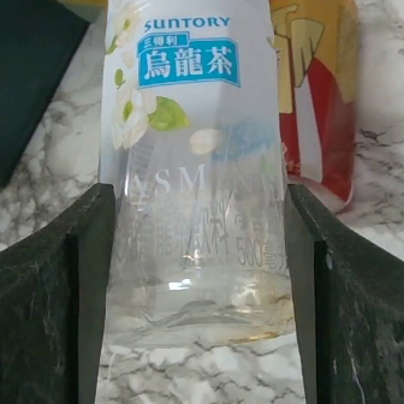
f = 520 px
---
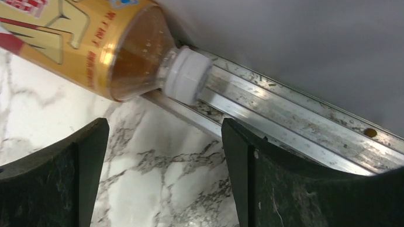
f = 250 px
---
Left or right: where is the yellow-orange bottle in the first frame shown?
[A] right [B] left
[A]
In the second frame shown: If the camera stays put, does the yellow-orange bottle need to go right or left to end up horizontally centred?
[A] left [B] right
[B]
